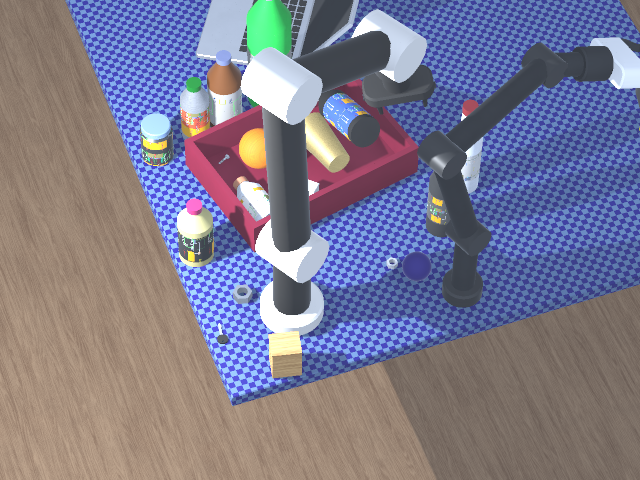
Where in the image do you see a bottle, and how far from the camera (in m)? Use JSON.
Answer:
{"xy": [224, 89], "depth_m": 4.363}

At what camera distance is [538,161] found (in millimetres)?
4433

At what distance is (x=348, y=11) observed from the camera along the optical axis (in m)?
4.462

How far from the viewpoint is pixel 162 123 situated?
4352 millimetres

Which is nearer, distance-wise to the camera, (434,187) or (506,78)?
(434,187)

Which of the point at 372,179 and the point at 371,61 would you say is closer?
the point at 371,61

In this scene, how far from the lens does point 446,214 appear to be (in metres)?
4.256

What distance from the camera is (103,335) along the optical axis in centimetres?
501.7

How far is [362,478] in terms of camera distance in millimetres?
4796

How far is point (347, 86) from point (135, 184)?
0.947 m

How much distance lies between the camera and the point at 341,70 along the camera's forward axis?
3723 mm

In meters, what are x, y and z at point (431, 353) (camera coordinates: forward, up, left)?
(5.000, -0.255, -0.251)

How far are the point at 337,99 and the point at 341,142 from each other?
124mm

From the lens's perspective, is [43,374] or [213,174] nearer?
[213,174]

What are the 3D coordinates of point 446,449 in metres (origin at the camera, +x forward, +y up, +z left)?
(4.845, -0.457, -0.276)

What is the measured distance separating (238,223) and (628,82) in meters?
0.796

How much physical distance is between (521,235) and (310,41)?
623 mm

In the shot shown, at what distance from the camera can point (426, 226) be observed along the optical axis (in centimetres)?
432.1
